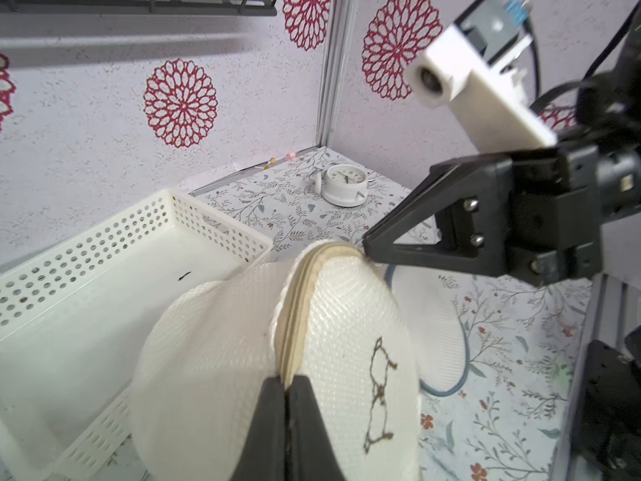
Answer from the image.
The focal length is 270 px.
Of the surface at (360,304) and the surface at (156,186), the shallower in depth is the surface at (360,304).
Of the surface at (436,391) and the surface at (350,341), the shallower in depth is the surface at (350,341).
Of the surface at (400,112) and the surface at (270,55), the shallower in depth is the surface at (270,55).
